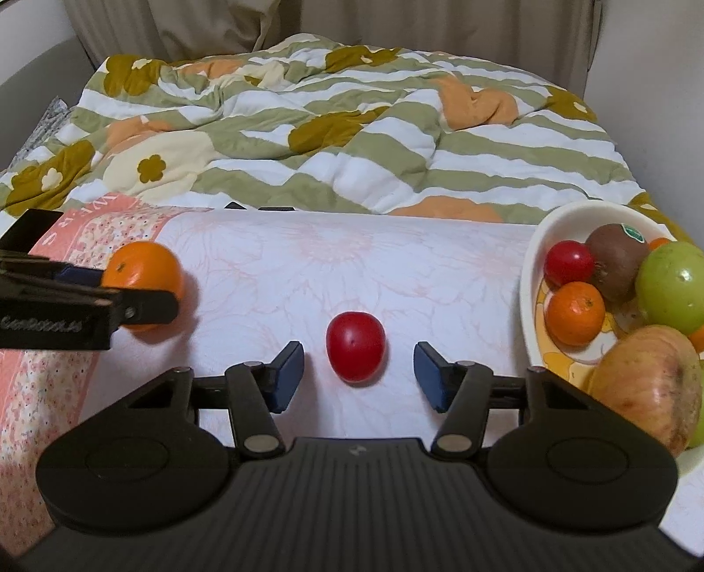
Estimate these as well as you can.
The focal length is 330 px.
What's the distance from my viewpoint to the rumpled flowered quilt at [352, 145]?
[A] 0.110 metres
[B] 0.234 metres
[C] 0.495 metres
[D] 1.048 metres
[C]
Need depth of the cream bowl from the camera.
[A] 0.090 metres
[B] 0.153 metres
[B]
What would you say the width of the small red tomato-like fruit is?
[A] 0.132 metres
[B] 0.062 metres
[C] 0.029 metres
[D] 0.279 metres
[C]
What distance is there between the small red tomato-like fruit at [355, 346] and the rumpled flowered quilt?
[A] 0.128 metres
[B] 0.231 metres
[C] 0.751 metres
[D] 0.416 metres
[D]
Where along the depth axis is the small red tomato-like fruit, counting from the camera?
[A] 0.245 metres
[B] 0.152 metres
[C] 0.094 metres
[D] 0.058 metres
[B]
